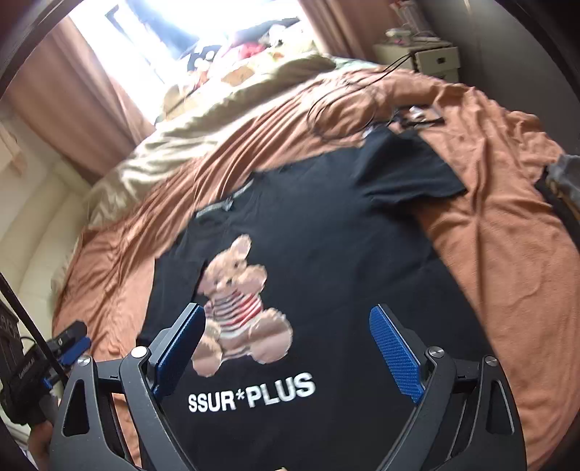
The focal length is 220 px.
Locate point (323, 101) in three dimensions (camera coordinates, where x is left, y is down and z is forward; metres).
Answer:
(-0.088, -0.354, 0.484)

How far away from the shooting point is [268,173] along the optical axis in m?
0.454

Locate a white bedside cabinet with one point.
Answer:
[428, 58]

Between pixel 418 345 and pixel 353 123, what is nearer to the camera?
pixel 418 345

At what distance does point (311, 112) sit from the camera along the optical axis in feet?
1.589

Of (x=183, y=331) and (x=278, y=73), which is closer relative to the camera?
(x=183, y=331)

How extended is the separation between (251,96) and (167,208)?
546mm

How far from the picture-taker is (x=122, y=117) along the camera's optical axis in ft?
2.920

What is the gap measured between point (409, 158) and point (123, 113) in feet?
4.691

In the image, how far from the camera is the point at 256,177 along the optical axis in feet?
1.520

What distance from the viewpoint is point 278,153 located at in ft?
1.566

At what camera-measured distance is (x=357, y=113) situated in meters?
0.418

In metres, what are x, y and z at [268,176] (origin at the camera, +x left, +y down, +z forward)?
(0.042, -0.133, 0.447)

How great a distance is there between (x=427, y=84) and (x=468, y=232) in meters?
0.411

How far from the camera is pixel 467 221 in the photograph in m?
0.222

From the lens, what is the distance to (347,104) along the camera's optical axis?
441mm

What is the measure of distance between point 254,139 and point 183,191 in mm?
244

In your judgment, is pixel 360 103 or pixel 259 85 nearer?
pixel 360 103
